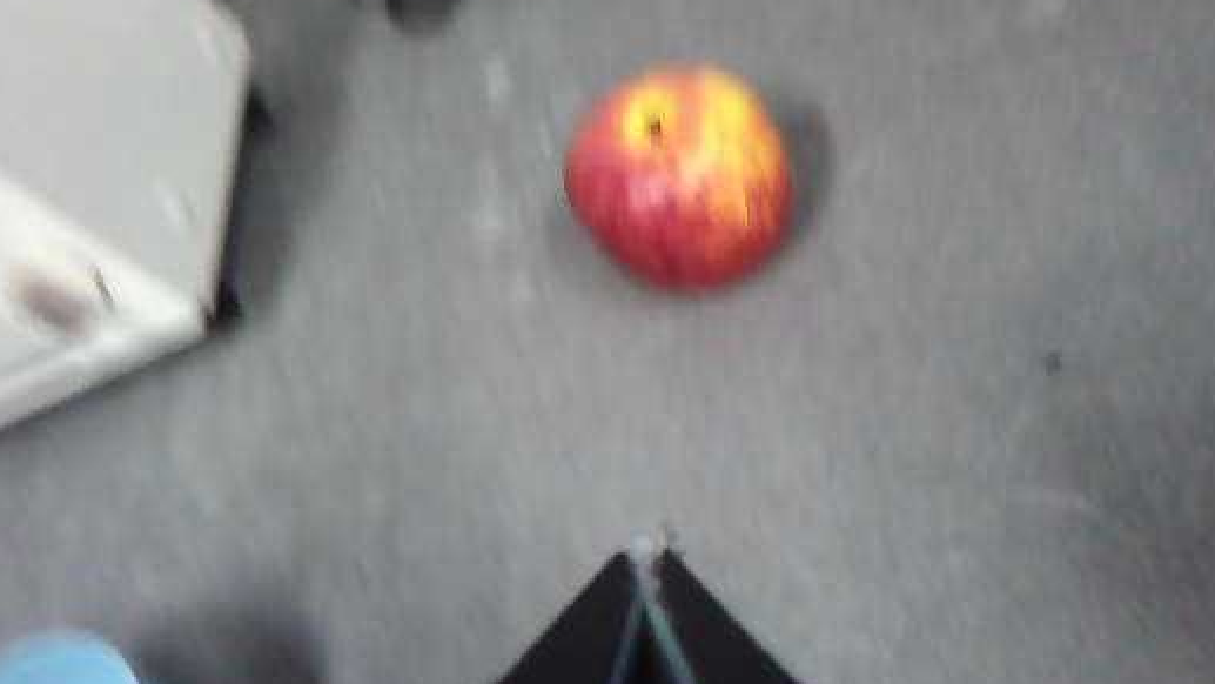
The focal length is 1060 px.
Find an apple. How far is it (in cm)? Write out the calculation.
Pixel: (680, 177)
Opposite edges: (630, 80), (731, 281)
Size in pixels = sqrt((731 - 630)^2 + (281 - 80)^2) = 225 px
True size ≈ 8.0 cm
Depth = focal length * true size / size in pixels = 1060 * 8.0 / 225 = 37.7 cm
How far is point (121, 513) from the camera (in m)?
0.46
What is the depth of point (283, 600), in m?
0.40
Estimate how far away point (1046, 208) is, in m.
0.34
